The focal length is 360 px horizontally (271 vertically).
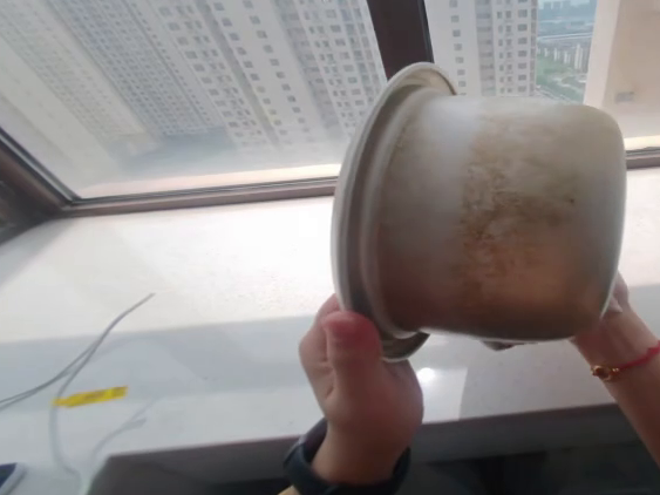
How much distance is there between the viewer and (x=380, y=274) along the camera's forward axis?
0.553ft

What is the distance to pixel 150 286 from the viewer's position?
2.140ft

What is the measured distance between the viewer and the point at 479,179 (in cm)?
13.5

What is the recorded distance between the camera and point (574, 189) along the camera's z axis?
11.8cm

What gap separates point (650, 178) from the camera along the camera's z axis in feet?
1.576

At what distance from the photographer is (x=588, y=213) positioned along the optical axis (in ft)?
0.389

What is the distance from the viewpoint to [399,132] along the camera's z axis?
159 millimetres

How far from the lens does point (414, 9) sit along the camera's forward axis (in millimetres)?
435

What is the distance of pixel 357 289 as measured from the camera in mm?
171
